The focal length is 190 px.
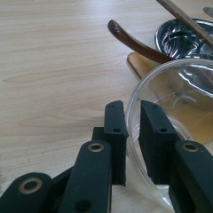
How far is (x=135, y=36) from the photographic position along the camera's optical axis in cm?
27.8

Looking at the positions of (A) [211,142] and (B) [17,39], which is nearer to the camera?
(A) [211,142]

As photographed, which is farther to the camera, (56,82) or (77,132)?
(56,82)

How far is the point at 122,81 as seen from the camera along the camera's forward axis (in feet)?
0.72

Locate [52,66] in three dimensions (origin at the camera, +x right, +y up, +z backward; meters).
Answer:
(-0.061, 0.045, -0.216)

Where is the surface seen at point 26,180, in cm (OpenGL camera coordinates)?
(-2.5, -2.3, -5.9)

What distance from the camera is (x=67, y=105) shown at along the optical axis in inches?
7.37

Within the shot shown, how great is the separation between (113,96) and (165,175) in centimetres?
13.0

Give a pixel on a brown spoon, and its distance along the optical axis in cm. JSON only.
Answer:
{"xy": [136, 42], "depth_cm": 12.9}

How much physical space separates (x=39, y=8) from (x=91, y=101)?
0.618ft

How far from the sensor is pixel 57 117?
0.18 meters

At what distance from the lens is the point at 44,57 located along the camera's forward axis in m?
0.22

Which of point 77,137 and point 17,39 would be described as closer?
point 77,137

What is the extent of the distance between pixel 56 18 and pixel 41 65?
10.2 cm

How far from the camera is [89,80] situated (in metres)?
0.21

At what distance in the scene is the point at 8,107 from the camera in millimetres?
176

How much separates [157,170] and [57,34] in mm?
230

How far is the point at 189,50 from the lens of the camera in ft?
0.76
